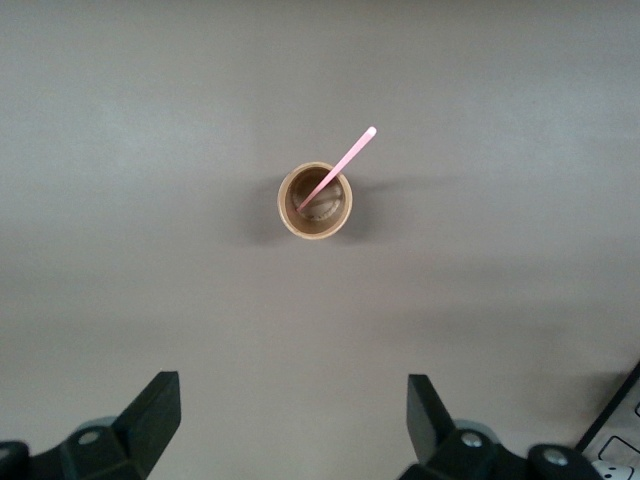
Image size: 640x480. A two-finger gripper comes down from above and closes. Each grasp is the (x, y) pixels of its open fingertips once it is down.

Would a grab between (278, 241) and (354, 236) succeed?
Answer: No

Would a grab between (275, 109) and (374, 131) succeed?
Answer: No

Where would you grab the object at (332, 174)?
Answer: [[277, 179], [357, 194]]

